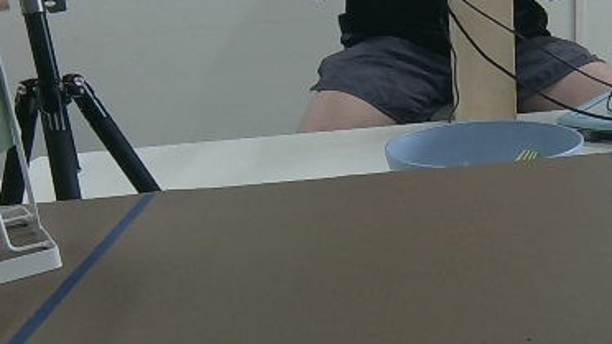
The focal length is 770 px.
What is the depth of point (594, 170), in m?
0.616
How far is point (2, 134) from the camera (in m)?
0.513
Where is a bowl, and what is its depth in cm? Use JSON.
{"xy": [451, 144], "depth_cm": 83.4}
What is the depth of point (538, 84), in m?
1.464
